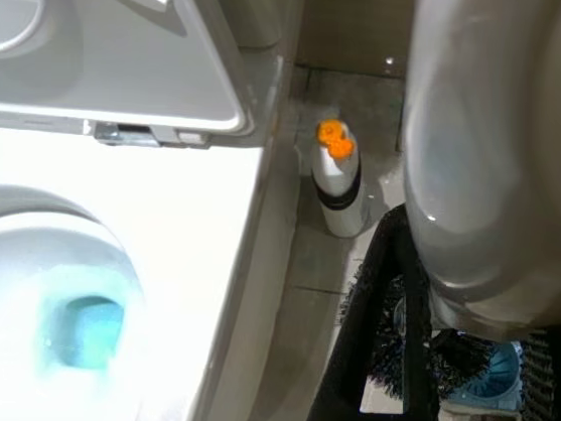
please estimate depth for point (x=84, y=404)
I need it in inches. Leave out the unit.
28.5
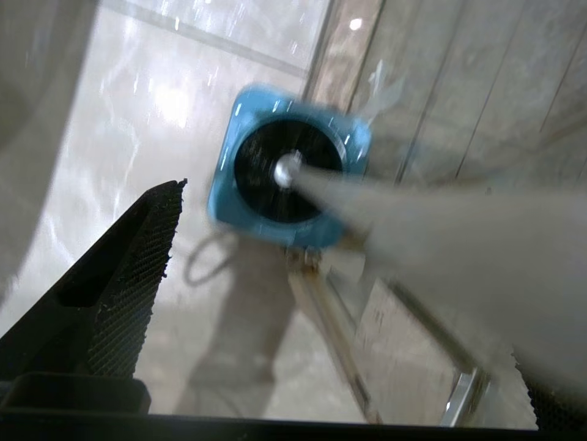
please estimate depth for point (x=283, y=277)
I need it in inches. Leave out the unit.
19.1
